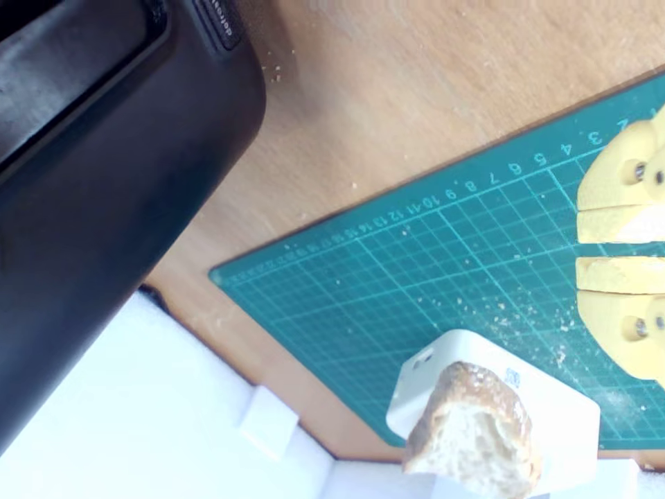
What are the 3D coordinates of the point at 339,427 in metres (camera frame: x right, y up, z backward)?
(0.010, -0.229, -0.655)

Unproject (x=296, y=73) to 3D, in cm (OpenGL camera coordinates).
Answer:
(-2.2, 11.0, -32.0)

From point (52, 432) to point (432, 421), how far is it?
0.379 metres

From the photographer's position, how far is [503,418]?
1.097 feet

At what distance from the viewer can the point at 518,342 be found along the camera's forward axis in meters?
0.408

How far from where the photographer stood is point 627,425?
42.8 cm

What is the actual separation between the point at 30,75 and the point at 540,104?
0.239 m

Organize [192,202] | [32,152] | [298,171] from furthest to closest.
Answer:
[298,171] > [192,202] > [32,152]

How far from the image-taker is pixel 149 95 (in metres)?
0.212

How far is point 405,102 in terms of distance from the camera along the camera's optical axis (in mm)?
306

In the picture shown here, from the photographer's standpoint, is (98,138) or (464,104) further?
(464,104)

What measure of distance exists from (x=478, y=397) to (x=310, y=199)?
0.182 metres

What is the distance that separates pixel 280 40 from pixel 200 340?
426 millimetres

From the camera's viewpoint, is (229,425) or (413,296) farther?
(229,425)

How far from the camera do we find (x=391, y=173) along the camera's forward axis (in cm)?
34.5

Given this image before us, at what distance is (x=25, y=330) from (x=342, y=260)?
0.919 feet

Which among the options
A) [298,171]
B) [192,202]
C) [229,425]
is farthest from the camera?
[229,425]

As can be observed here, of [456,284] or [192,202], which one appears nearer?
[192,202]

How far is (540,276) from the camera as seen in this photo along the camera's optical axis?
0.356 metres

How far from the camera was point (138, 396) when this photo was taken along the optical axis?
556 mm

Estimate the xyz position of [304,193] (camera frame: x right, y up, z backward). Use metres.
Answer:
(-0.021, 0.043, -0.388)

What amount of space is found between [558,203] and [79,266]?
262 millimetres

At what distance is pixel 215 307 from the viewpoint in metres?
0.564
